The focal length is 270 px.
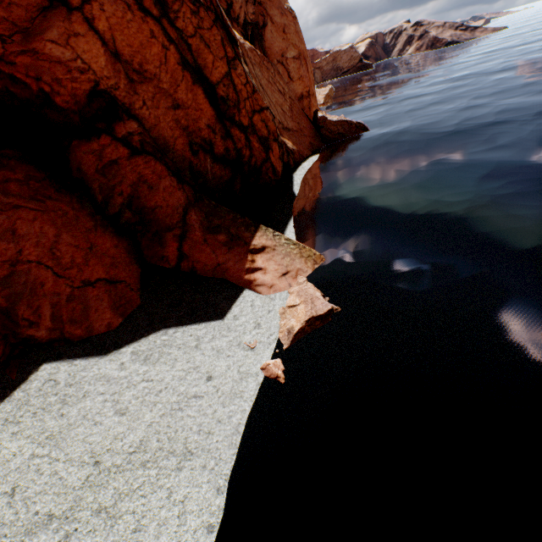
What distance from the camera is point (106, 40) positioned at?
1148 cm

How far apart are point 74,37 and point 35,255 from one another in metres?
9.04

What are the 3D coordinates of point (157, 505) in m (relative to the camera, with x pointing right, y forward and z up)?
(-2.45, 5.83, -5.04)

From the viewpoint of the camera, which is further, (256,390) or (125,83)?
(125,83)

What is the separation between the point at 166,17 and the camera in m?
13.3

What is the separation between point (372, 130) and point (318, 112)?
5767 mm

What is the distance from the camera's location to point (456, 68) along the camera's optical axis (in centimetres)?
4838

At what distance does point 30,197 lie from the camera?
9.77 meters

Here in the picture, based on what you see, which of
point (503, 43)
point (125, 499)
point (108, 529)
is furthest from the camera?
point (503, 43)

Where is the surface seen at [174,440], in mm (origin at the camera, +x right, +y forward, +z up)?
(-2394, 6750, -4229)

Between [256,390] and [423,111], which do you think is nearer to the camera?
[256,390]

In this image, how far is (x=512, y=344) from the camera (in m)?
7.23

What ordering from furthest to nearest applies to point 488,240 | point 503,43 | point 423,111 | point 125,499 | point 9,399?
point 503,43, point 423,111, point 488,240, point 9,399, point 125,499

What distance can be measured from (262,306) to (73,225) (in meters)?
7.61

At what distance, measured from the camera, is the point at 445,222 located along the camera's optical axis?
12.3 meters

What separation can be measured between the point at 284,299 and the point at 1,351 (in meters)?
8.74

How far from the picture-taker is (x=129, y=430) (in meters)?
6.77

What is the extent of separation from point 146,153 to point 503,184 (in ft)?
57.0

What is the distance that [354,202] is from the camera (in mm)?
15875

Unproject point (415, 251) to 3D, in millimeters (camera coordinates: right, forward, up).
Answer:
(5969, 11203, 823)

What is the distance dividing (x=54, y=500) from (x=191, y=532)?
2.99 m

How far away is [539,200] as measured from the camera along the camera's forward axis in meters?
12.0

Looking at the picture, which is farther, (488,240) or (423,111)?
(423,111)
